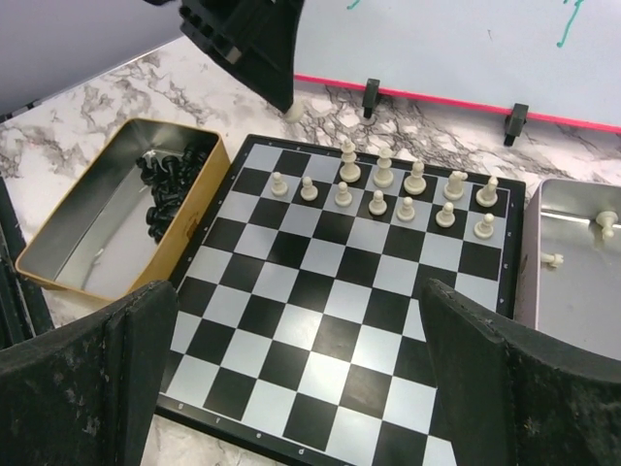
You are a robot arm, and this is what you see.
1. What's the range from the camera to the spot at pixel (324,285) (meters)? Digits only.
0.349
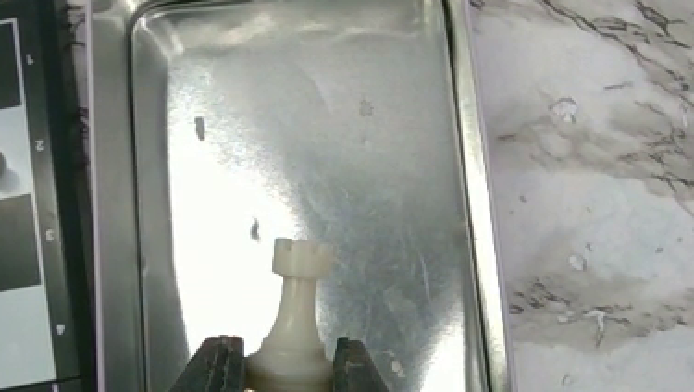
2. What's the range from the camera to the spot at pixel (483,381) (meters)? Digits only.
0.261
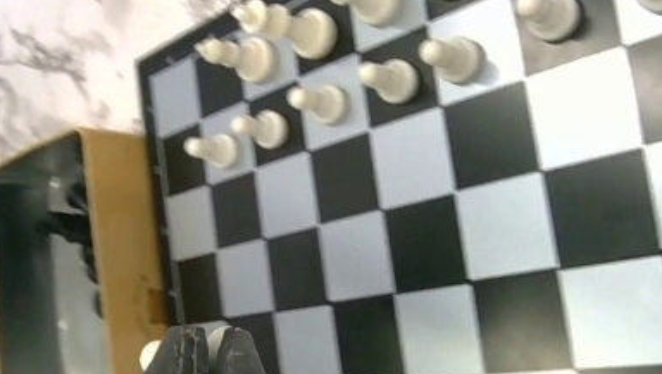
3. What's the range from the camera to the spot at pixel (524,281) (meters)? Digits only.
0.257
